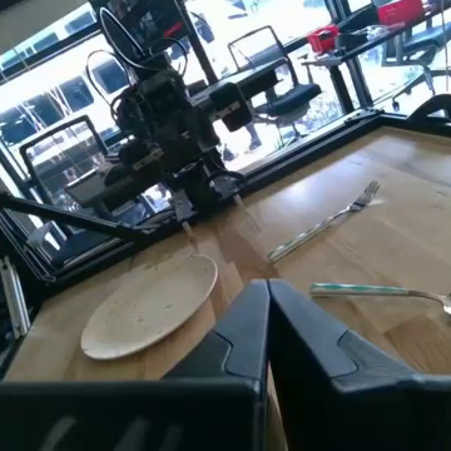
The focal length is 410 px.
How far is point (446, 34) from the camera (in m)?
3.375
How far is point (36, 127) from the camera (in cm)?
343.4
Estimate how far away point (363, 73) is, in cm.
337.4
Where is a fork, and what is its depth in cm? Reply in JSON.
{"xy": [370, 192], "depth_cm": 55.3}
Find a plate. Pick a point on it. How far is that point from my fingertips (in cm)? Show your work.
Where the fingertips would meet: at (272, 295), depth ≈ 10.9 cm
Plate: at (162, 295), depth ≈ 57.3 cm
Ahead = object depth − fingertip depth = 57.3 − 10.9 = 46.4 cm
Right of the fingertips ≈ -10.9 cm
Down from the fingertips ≈ 7.9 cm
Total distance = √(ahead² + right² + down²) = √(46.4² + (-10.9)² + 7.9²) = 48.3 cm
